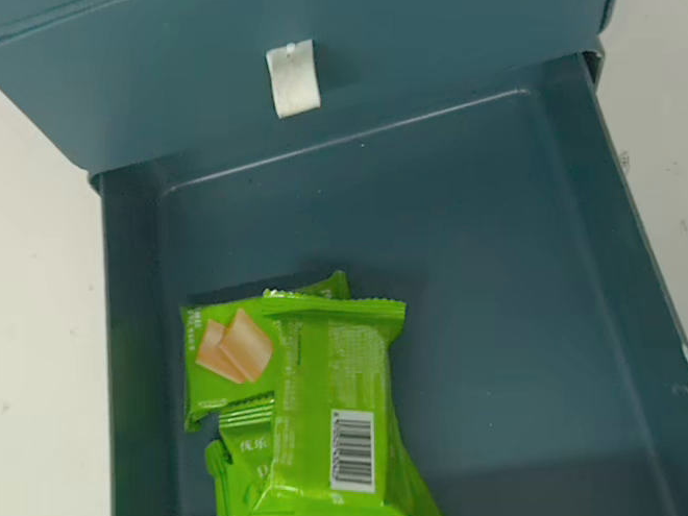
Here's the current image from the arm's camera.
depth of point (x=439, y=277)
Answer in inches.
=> 12.0 inches.
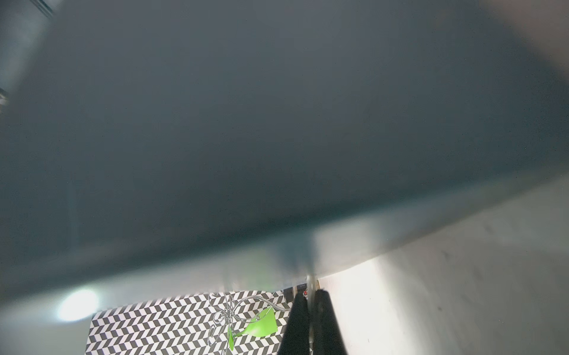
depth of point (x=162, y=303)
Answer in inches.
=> 27.2 inches.
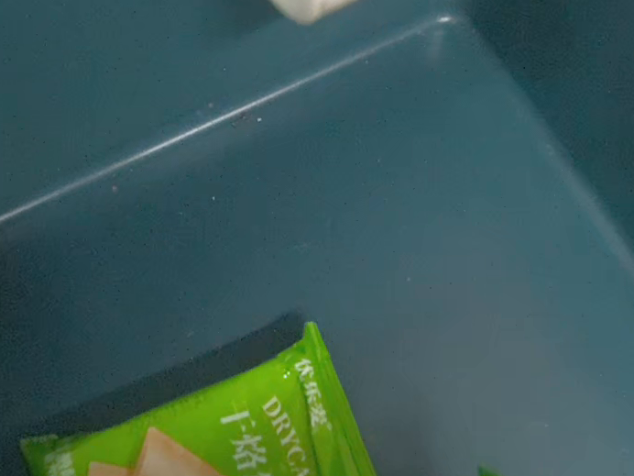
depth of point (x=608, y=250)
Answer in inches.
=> 7.2 inches.
